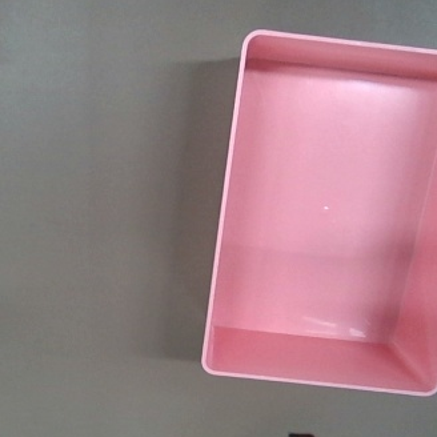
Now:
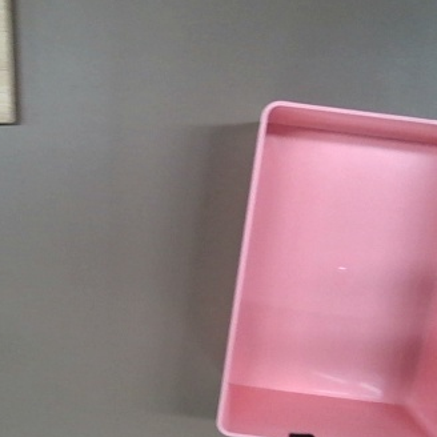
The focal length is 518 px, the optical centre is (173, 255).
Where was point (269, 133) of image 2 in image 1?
[251, 68]
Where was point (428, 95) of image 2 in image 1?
[415, 26]
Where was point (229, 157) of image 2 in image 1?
[211, 95]
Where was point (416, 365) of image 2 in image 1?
[399, 304]
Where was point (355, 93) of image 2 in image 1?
[339, 25]
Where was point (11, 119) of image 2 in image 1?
out of view
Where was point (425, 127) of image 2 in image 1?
[410, 57]
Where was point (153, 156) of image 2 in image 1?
[133, 95]
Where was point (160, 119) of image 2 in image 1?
[139, 55]
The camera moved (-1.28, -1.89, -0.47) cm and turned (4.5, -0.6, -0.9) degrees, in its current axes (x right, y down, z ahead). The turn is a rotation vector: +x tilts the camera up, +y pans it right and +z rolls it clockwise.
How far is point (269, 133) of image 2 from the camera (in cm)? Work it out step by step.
In image 1: (251, 68)
Lens distortion: small
With the camera's turn undone = (251, 68) rotated by (-4.5, 0.6, 0.9) degrees = (257, 114)
Shift in y = 114 − 133 = -19 px
Pixels from centre = 114 − 255 = -141 px
Depth = (focal length × move down − pixels from centre × move ahead) / shift = (518 × (-1.89) − (-141) × (-0.47)) / (-19) = (-979.02 − 66.27) / (-19) = -1045.29 / (-19) = 55.0 cm
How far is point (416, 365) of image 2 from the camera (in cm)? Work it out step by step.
In image 1: (399, 304)
Lens distortion: small
With the camera's turn undone = (399, 304) rotated by (-4.5, 0.6, 0.9) degrees = (407, 349)
Shift in y = 349 − 365 = -16 px
Pixels from centre = 349 − 255 = 94 px
Depth = (focal length × move down − pixels from centre × move ahead) / shift = (518 × (-1.89) − 94 × (-0.47)) / (-16) = (-979.02 − (-44.18)) / (-16) = -934.84 / (-16) = 58.4 cm
